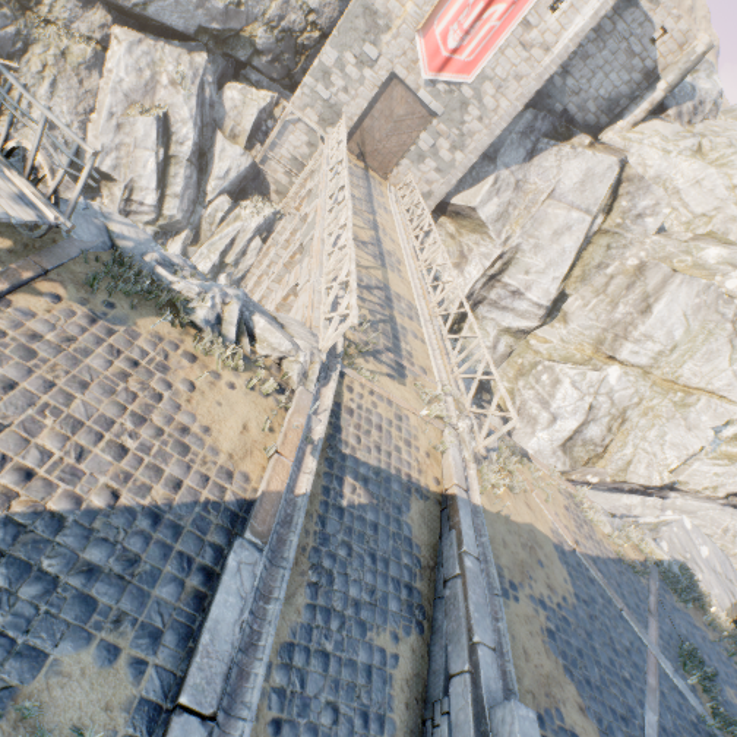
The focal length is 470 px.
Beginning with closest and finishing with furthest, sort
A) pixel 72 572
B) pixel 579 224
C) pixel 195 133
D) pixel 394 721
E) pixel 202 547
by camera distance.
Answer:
pixel 72 572 → pixel 202 547 → pixel 394 721 → pixel 195 133 → pixel 579 224

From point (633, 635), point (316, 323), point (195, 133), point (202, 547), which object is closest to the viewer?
point (202, 547)

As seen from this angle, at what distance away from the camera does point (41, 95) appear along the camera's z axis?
1868 centimetres

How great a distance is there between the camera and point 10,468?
4190mm

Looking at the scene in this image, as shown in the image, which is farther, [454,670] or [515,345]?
[515,345]

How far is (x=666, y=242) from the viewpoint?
2542cm

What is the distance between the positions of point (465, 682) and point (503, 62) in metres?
24.3

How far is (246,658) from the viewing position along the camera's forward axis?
14.9 ft

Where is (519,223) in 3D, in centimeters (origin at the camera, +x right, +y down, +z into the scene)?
(818, -795, 2583)

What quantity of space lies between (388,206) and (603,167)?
503 inches

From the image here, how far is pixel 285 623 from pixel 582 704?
199 inches

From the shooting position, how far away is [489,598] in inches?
300

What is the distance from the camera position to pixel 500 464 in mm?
11286

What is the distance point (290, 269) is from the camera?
17.0 metres

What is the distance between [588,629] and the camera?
9065mm

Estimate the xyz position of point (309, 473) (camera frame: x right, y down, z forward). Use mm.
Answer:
(-863, 1491, 6686)

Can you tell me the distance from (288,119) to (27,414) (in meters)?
21.7

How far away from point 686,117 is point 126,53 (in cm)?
2877

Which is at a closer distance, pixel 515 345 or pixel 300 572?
pixel 300 572

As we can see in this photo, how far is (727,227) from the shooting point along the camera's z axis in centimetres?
2487

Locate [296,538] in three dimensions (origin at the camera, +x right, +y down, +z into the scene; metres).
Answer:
(-0.91, 2.09, 5.76)

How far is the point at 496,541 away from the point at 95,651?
22.9ft

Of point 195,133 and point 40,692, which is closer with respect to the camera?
point 40,692
